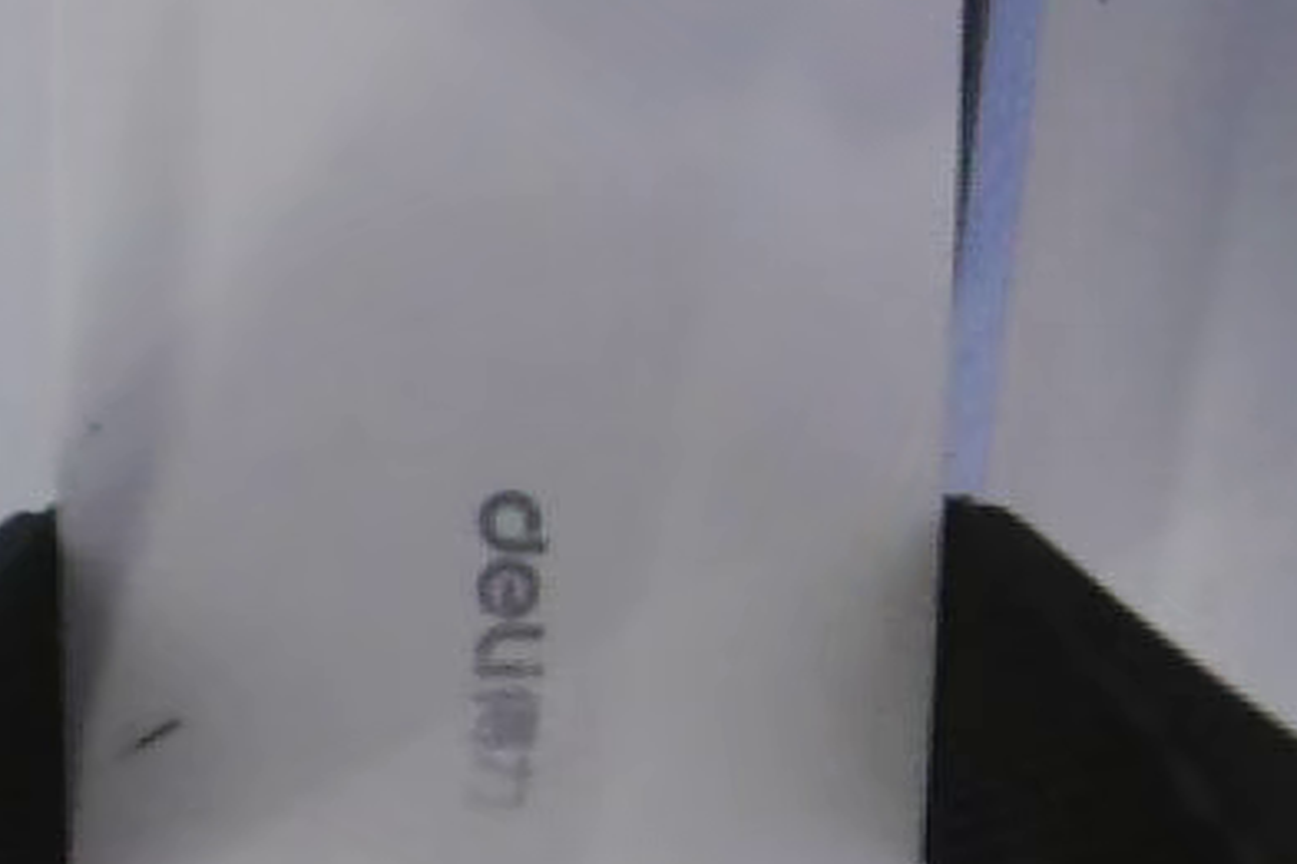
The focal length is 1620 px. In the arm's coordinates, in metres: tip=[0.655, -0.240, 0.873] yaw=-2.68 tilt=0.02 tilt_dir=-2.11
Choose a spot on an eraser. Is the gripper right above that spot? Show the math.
Eraser: pixel (507, 365)
Going straight down, the gripper lands at: (498, 611)
Error right in the image ≈ 0.000 m
Error up in the image ≈ 0.023 m
Image right, in the arm's axes = (cos(yaw), sin(yaw)) = (cos(-2.68), sin(-2.68)) = (-0.895, -0.445)
Image up, in the arm's axes = (-sin(yaw), cos(yaw)) = (0.445, -0.895)
Move = error right * image right + error up * image up = 0.000 * (-0.895, -0.445) + 0.023 * (0.445, -0.895) = (0.010, -0.021) m
Goal = tip + move = (0.655, -0.240) + (0.010, -0.021) = (0.665, -0.261) m
Length of the move = sqrt(0.010^2 + (-0.021)^2) = 0.023 m
Lined up (within 0.02 m)? 0.023 >= 0.02, so no
